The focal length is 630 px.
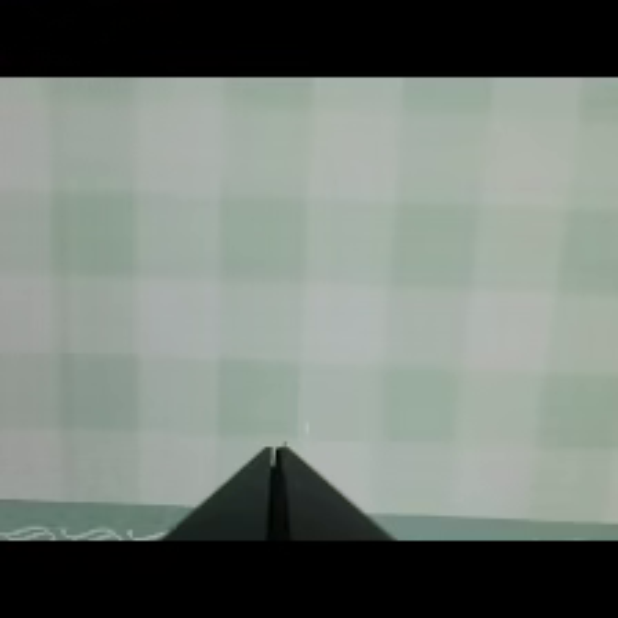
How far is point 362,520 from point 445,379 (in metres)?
0.197

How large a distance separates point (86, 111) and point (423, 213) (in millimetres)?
169

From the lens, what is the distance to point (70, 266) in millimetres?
314

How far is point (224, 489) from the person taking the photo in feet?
0.519

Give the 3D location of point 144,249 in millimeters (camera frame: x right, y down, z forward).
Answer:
(-61, -46, 313)

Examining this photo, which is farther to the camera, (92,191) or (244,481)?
(92,191)

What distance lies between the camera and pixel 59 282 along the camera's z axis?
1.037ft

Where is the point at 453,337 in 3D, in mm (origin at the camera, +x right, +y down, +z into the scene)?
(94, -3, 321)

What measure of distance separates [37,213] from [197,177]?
80 mm

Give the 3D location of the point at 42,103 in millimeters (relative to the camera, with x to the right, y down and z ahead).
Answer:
(-107, -114, 300)

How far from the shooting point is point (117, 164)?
30.5cm

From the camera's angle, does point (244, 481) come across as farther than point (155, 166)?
No

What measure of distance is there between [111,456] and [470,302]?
0.201 m

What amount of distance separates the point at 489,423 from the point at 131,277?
0.198 meters

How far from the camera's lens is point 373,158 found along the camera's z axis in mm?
304

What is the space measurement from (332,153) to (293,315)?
0.266ft

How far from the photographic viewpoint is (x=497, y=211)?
1.011 feet

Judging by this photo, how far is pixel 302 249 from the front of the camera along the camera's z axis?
312mm

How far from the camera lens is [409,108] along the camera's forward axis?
29.9 centimetres

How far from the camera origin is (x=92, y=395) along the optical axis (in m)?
0.327
